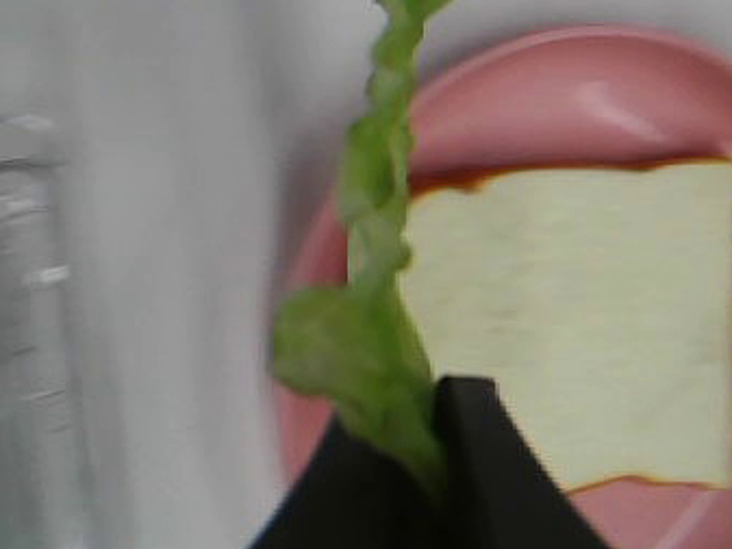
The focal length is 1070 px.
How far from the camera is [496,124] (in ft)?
1.103

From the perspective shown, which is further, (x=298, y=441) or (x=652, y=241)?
(x=652, y=241)

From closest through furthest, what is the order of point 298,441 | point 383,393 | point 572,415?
point 383,393
point 298,441
point 572,415

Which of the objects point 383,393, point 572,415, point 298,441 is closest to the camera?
point 383,393

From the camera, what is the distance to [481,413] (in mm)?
107

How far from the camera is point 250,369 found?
326 millimetres

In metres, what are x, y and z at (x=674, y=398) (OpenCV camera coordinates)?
(0.098, 0.039, 0.342)

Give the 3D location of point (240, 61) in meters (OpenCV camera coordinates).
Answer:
(-0.038, -0.064, 0.318)

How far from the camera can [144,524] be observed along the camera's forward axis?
0.319 m

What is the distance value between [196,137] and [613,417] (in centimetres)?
15.4

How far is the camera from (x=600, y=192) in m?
0.329

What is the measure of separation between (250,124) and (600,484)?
0.511 feet

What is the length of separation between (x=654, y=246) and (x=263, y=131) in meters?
0.127

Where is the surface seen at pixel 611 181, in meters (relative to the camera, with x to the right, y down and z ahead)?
(0.077, -0.029, 0.331)

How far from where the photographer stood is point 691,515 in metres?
0.372

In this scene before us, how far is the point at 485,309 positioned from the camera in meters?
0.319

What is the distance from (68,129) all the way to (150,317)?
5.9 centimetres

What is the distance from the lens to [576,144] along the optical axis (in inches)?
13.70

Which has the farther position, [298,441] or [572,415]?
[572,415]

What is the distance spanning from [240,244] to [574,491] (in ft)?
0.422

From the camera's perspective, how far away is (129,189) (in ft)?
1.020

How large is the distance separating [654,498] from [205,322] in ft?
0.539

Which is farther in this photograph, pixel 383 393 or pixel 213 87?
pixel 213 87
